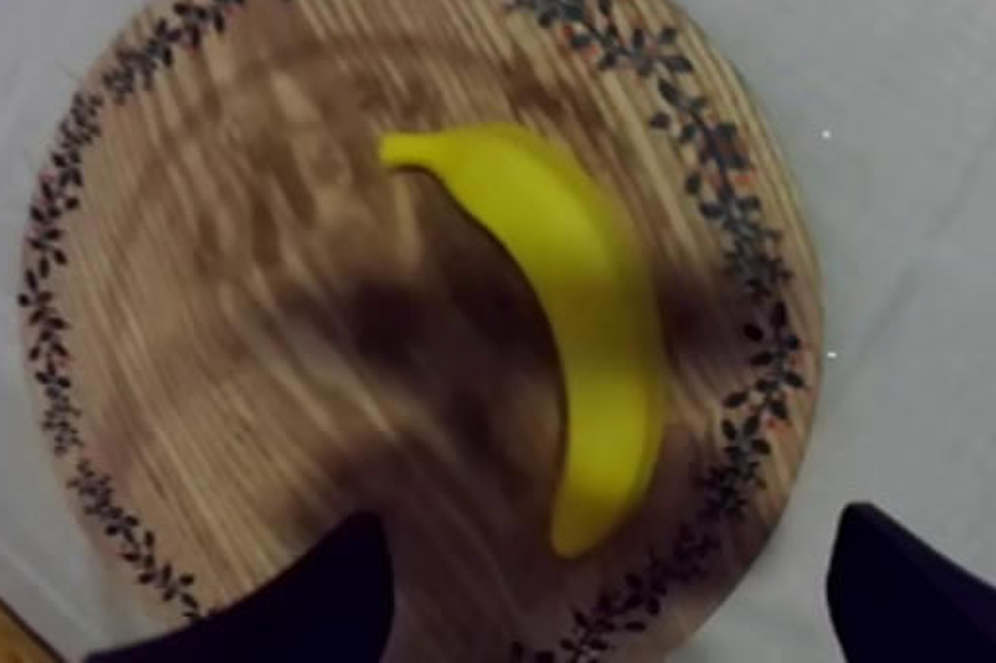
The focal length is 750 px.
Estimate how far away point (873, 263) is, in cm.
25.7
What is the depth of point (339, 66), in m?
0.257
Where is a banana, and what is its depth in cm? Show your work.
Location: (517, 182)
Endpoints: (477, 127), (641, 496)
Size in pixels = sqrt((641 - 477)**2 + (496 - 127)**2) = 404 px
Actual size ~ 13.9 cm
Distance from the camera = focal length * actual size / size in pixels = 750 * 13.9 / 404 = 25.8 cm
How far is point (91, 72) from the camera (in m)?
0.257
